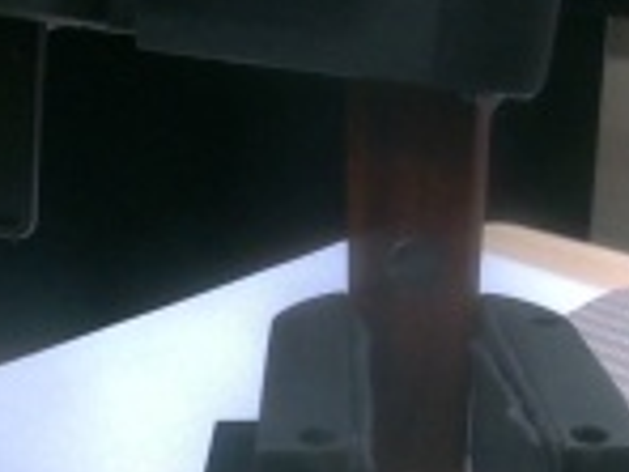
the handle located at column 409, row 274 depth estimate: 86 millimeters
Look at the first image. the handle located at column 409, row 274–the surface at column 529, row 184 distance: 1220 millimeters
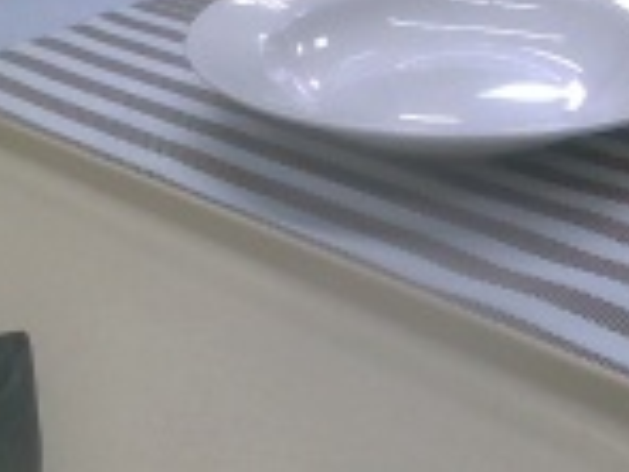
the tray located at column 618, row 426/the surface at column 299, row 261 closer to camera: the tray located at column 618, row 426
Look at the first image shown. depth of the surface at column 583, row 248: 597 millimeters
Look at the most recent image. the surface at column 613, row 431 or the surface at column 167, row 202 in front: the surface at column 613, row 431
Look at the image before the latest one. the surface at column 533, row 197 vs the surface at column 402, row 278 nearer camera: the surface at column 402, row 278
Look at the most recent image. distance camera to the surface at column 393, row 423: 219 millimeters
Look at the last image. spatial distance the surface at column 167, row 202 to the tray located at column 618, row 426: 160 millimeters
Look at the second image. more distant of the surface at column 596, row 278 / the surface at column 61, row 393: the surface at column 596, row 278
